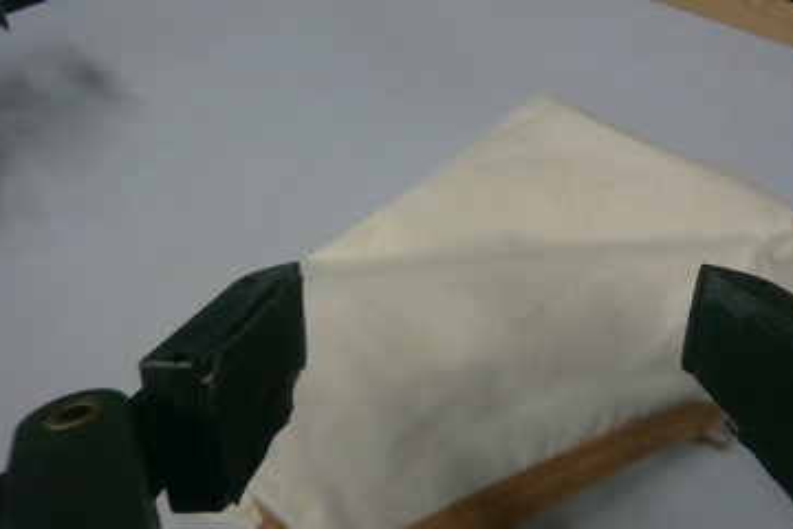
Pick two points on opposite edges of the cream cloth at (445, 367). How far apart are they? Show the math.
Actual span ≈ 23.5 cm
Edges: (261, 499), (722, 172)
Span in the image = sqrt((722 - 261)^2 + (499 - 172)^2) = 565 px
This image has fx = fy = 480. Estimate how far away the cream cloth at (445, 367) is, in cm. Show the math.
Depth = focal length * actual span / span in the image = 480 * 23.5 / 565 = 20.0 cm
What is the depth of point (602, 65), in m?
0.286
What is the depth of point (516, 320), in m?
0.186
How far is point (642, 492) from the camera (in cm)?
14.7
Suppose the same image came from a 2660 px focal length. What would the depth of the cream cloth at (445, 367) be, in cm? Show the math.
Depth = focal length * actual span / span in the image = 2660 * 23.5 / 565 = 110.6 cm
